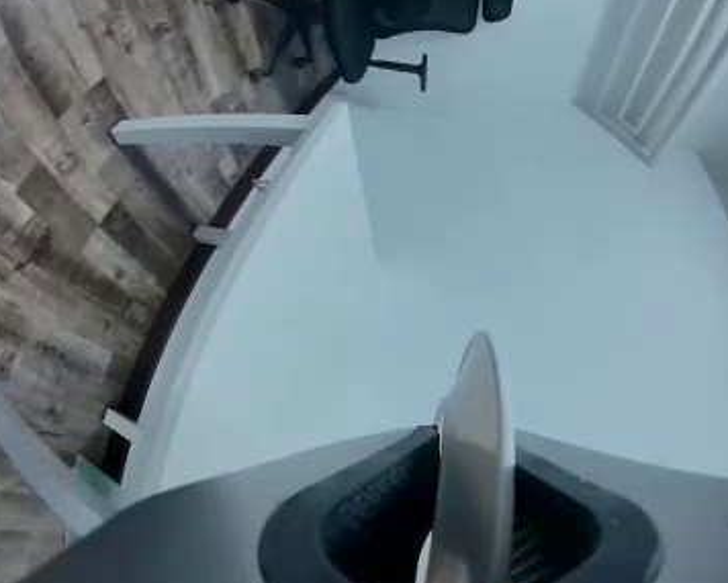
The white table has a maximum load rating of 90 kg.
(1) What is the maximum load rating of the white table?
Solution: 90 kg
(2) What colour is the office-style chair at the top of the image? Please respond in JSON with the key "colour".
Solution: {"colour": "black"}
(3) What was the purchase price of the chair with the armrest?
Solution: The price of the chair cannot be determined from the photo.
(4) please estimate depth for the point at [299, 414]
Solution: About 0.607 metres.
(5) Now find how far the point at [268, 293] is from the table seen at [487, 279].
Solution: About 0.758 metres.
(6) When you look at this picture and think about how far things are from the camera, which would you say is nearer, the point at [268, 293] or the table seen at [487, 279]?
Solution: The point at [268, 293].
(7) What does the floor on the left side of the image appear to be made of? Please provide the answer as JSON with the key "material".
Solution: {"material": "wood or wood-effect planks"}
